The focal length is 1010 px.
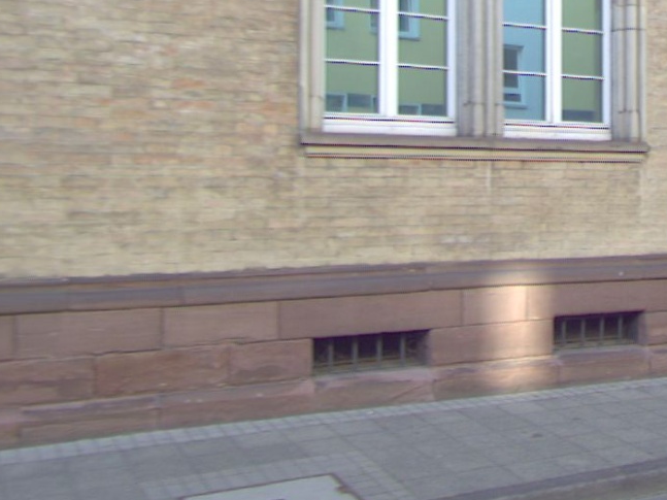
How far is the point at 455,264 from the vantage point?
7256mm

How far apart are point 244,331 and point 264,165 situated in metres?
1.03

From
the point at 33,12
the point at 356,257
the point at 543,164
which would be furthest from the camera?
the point at 543,164

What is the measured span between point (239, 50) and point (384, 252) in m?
1.61

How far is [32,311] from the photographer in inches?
251

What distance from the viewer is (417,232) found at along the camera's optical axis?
7210 mm

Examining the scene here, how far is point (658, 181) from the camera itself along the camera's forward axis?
25.8 feet

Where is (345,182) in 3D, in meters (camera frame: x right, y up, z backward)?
(0.10, 0.44, -7.04)

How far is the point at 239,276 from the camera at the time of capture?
6.72 m

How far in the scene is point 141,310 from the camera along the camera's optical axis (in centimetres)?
655

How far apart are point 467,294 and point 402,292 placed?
494 millimetres

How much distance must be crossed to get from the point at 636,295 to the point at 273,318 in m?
2.88

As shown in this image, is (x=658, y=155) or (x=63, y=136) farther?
(x=658, y=155)

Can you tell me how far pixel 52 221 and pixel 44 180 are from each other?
0.23 meters

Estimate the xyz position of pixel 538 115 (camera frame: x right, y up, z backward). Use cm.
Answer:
(158, 99, -769)

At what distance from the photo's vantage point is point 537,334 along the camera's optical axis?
296 inches

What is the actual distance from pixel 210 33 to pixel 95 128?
90 cm

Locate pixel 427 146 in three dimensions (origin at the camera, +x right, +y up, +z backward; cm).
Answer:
(67, 69, -719)

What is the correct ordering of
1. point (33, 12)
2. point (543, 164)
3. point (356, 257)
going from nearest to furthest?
point (33, 12) < point (356, 257) < point (543, 164)

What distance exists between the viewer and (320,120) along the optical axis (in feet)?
22.8

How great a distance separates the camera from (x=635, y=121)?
7.72 metres

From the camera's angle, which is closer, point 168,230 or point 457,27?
point 168,230

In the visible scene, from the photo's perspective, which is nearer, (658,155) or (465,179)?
(465,179)
